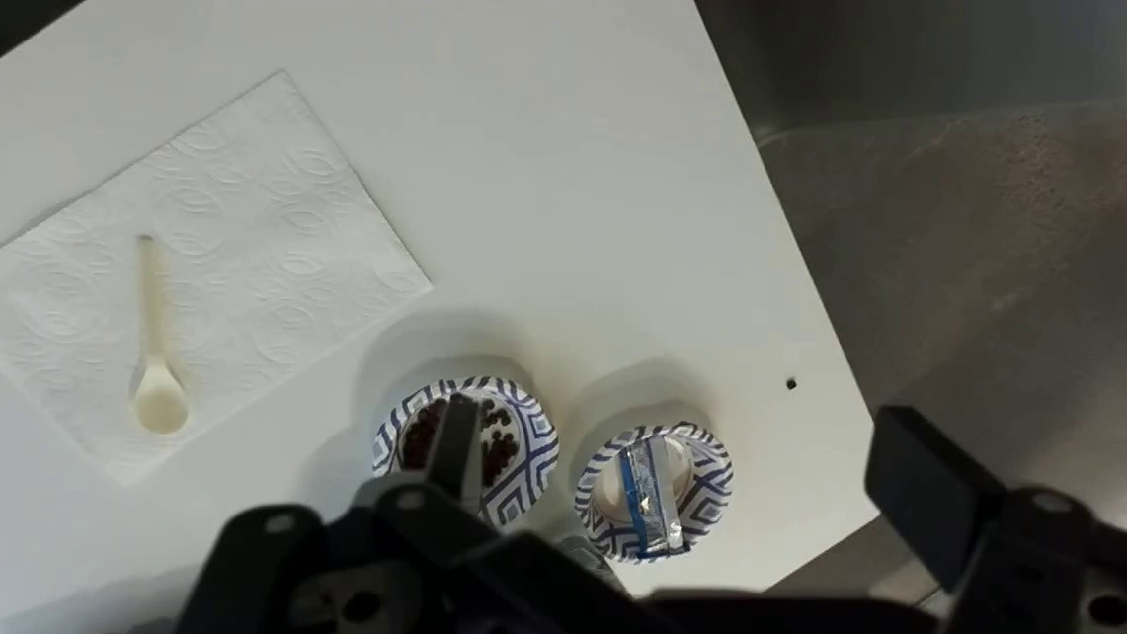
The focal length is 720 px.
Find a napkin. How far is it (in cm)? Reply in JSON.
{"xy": [275, 257], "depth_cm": 52.4}
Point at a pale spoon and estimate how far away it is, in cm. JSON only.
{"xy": [161, 401], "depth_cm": 53.8}
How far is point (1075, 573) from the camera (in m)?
0.092
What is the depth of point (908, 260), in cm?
147.5
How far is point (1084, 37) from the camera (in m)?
0.638
